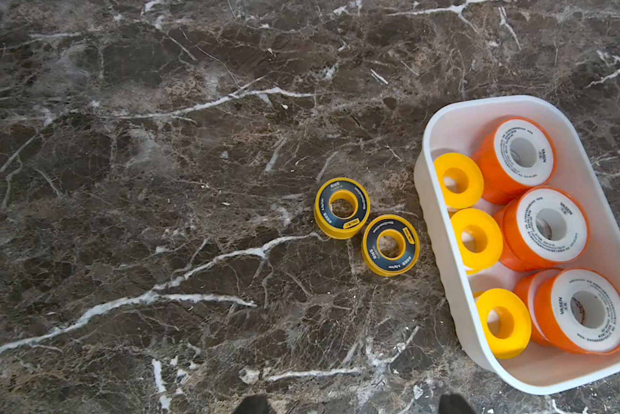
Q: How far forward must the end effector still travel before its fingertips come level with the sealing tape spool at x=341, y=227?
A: 21.1 cm
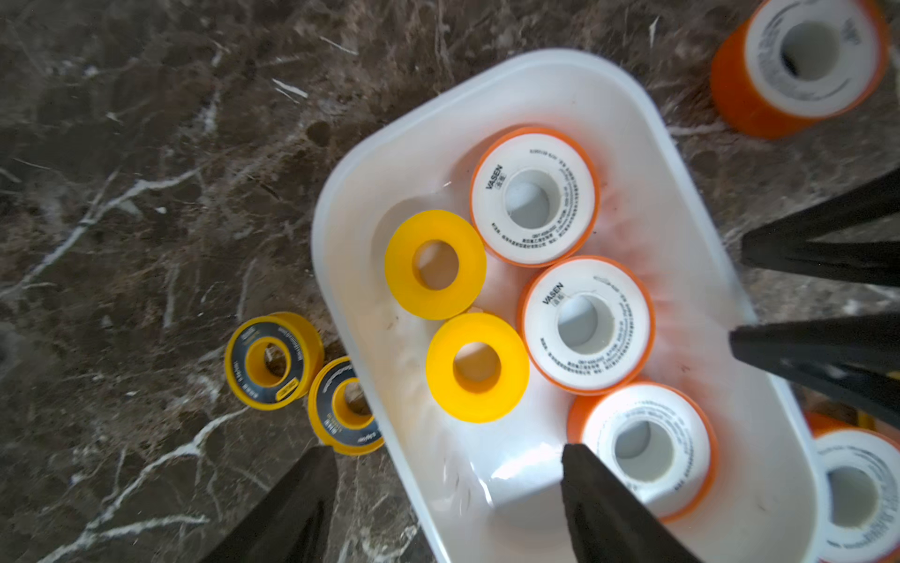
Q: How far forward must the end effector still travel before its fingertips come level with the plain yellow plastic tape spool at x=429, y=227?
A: 10.8 cm
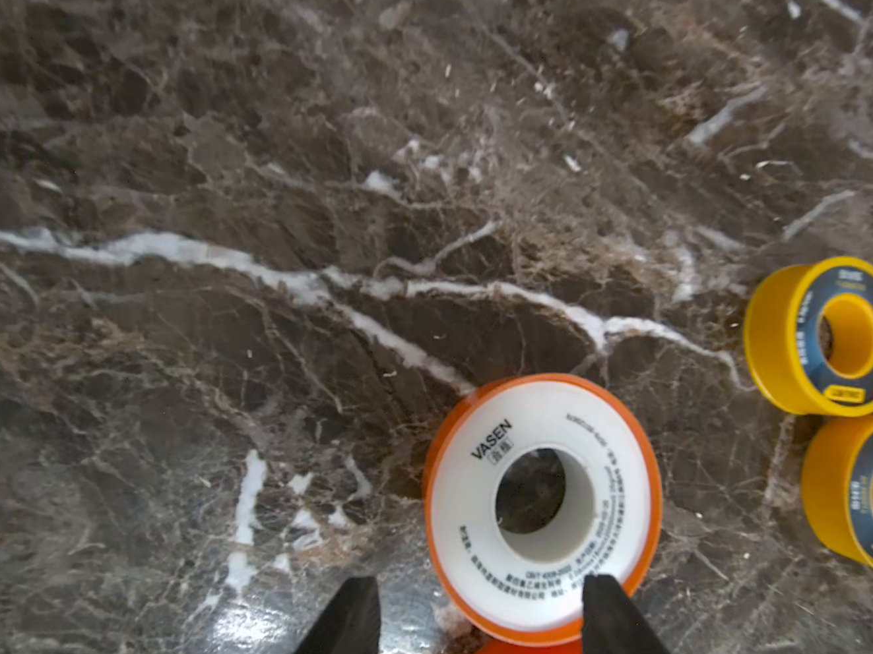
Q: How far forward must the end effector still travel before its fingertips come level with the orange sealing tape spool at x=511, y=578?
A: 2.6 cm
